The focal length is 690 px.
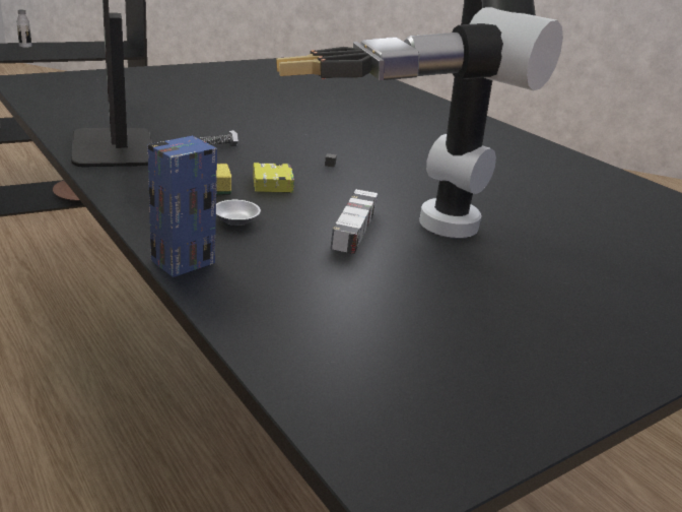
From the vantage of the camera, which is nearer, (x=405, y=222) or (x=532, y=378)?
(x=532, y=378)

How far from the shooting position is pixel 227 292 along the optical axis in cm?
101.0

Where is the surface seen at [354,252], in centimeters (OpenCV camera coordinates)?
(2.2, -0.6, 115.7)

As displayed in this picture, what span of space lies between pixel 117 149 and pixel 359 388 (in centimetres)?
87.1

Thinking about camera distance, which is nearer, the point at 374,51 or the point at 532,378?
the point at 374,51

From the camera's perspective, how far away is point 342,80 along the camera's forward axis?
2191 mm

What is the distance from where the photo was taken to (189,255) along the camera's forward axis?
1.035 m

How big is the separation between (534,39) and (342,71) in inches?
8.87

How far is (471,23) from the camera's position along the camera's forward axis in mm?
852

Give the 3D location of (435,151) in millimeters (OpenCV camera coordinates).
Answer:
(167, -184, 1223)

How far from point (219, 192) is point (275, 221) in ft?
0.499

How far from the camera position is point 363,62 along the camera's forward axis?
78.2cm

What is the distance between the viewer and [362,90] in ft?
6.901

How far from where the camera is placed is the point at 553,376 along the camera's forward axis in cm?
91.7

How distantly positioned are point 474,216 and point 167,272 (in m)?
0.562

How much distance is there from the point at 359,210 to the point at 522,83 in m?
0.444

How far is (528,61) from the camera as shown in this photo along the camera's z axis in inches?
31.93

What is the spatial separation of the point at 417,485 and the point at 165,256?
51.9cm

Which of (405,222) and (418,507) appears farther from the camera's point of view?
(405,222)

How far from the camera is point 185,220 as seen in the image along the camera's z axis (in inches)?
39.43

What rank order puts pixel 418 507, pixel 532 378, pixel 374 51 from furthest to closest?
pixel 532 378 → pixel 374 51 → pixel 418 507

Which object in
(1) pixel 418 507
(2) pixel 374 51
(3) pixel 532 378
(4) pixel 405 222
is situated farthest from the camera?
(4) pixel 405 222

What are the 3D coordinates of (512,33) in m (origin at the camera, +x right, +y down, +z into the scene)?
(0.201, -0.263, 0.822)
